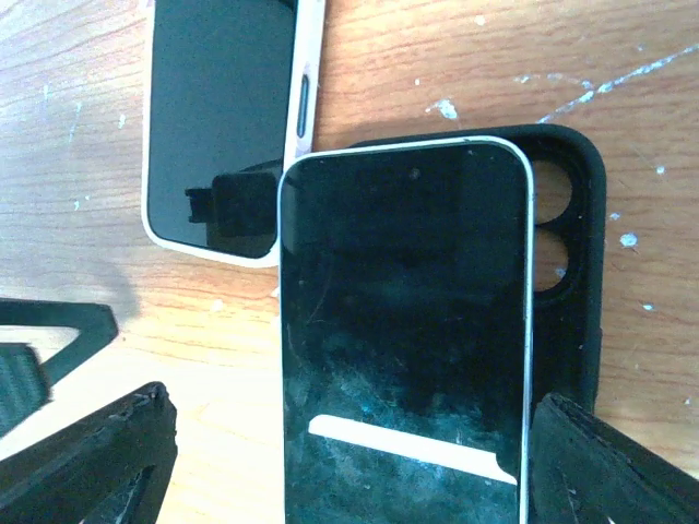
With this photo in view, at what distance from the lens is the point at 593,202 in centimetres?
10.2

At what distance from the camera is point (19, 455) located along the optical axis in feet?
0.20

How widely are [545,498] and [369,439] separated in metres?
0.05

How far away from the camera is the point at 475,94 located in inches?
4.63

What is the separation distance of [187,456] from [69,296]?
10.8 cm

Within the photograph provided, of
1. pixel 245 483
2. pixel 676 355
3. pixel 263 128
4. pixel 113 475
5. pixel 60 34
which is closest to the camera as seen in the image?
pixel 113 475

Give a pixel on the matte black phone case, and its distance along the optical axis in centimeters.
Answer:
(572, 251), 10.8 centimeters

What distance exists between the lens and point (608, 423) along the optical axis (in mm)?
108

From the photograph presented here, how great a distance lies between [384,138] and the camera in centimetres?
13.1

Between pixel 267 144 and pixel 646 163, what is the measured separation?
105 mm

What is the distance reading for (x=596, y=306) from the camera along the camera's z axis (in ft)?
0.34

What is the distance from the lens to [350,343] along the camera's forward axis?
120mm

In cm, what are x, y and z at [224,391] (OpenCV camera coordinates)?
(-5.1, 5.3, 17.3)

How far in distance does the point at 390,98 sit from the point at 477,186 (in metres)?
0.05

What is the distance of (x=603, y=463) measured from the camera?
0.07m

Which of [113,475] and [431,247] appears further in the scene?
[431,247]

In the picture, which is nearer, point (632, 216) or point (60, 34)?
point (632, 216)

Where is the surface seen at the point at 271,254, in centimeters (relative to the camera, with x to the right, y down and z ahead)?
(-2.5, -0.2, 14.0)
